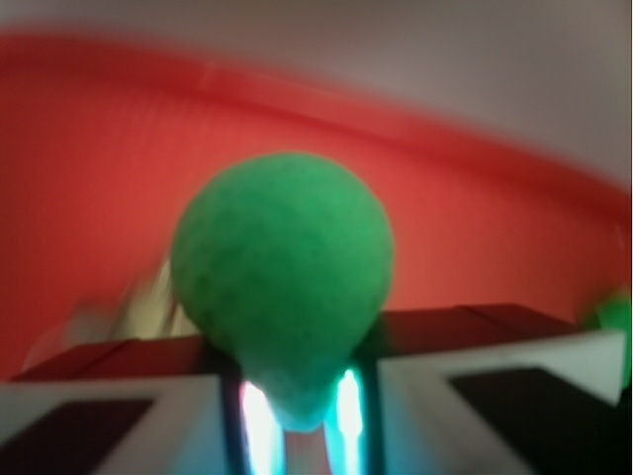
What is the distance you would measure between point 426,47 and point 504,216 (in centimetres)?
9.0

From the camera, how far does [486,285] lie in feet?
0.504

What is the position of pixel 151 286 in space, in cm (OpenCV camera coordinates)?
(-5.7, 1.7, 12.4)

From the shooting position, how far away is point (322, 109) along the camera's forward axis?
0.141 metres

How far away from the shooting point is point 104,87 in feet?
0.410

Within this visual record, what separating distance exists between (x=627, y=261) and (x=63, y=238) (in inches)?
11.10

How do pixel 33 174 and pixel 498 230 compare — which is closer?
pixel 33 174

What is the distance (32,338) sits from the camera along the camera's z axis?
4.45 inches

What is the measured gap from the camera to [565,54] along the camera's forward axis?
0.150 metres

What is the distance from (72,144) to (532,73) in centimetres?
21.3

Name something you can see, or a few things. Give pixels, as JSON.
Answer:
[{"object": "green ball", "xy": [282, 263]}]

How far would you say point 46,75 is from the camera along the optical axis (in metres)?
0.120

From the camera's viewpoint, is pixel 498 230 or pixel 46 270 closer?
pixel 46 270

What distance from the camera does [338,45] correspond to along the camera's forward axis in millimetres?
144

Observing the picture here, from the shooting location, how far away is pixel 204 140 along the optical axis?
5.20 inches

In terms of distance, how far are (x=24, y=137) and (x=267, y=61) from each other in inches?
4.07

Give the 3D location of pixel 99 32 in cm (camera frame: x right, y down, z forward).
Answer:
(-8.4, -8.7, 12.6)
